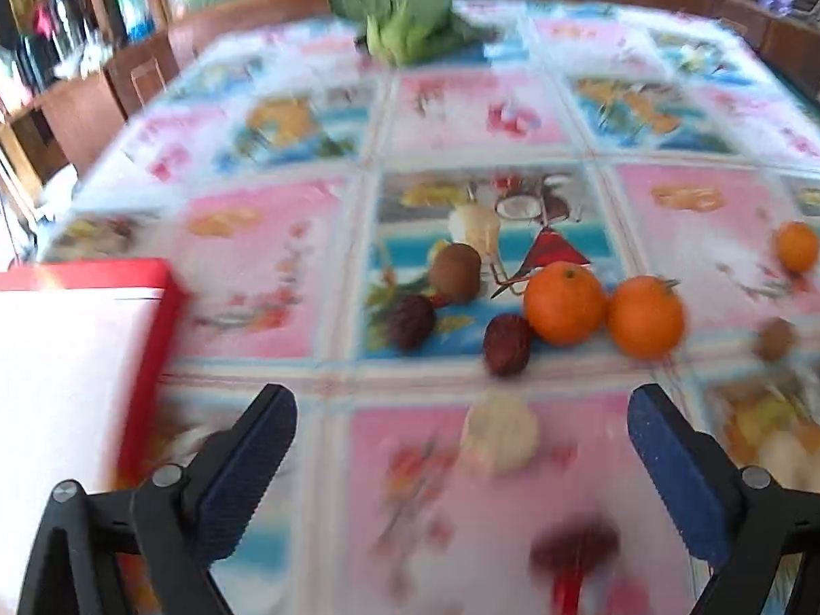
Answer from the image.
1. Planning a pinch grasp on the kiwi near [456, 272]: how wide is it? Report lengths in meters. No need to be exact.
Roughly 0.02 m.
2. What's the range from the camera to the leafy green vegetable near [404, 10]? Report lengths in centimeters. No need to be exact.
Roughly 33 cm.
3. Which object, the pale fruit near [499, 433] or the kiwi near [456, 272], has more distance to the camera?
The kiwi.
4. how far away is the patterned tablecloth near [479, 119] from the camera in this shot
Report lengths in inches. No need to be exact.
Roughly 11 in.
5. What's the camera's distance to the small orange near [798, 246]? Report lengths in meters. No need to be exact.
Roughly 0.18 m.
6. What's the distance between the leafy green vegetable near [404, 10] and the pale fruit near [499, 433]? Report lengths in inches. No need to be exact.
Roughly 14 in.
